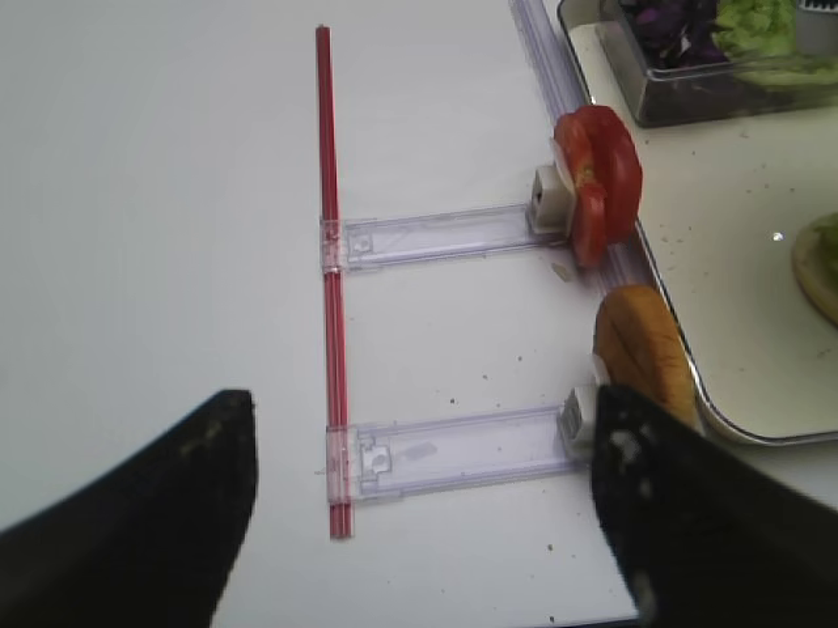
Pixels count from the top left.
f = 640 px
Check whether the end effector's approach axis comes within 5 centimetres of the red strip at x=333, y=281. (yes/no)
no
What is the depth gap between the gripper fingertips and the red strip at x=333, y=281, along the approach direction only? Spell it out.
twenty-five centimetres
